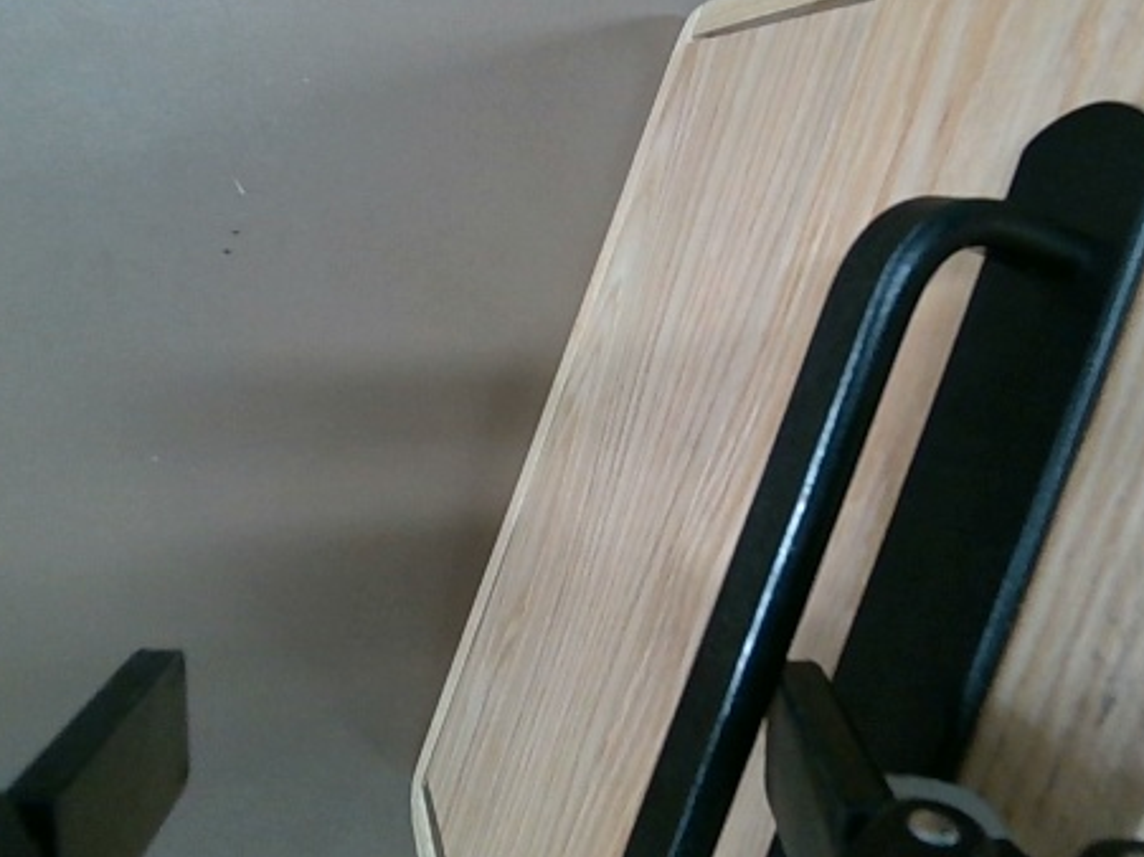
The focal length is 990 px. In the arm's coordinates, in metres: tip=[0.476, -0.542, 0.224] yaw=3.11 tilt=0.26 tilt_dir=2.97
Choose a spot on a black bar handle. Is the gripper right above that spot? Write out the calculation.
Black bar handle: at (835, 444)
Going straight down, the gripper lands at: (354, 332)
Error right in the picture ≈ 0.047 m
Error up in the picture ≈ 0.037 m, ignoring height (the point only appears below the landing spot because of the viewpoint)
Picture right, in the arm's axes = (cos(yaw), sin(yaw)) = (cos(3.11), sin(3.11)) = (-1.000, 0.032)
Picture up, in the arm's axes = (-sin(yaw), cos(yaw)) = (-0.032, -1.000)
Move = error right × picture right + error up × picture up = 0.047 × (-1.000, 0.032) + 0.037 × (-0.032, -1.000) = (-0.048, -0.035) m
New position = tip + move = (0.476, -0.542) + (-0.048, -0.035) = (0.428, -0.577) m
Distance to move = √((-0.048)² + (-0.035)²) = 0.059 m
Lined up (within 0.02 m)? 0.059 ≥ 0.02, so no
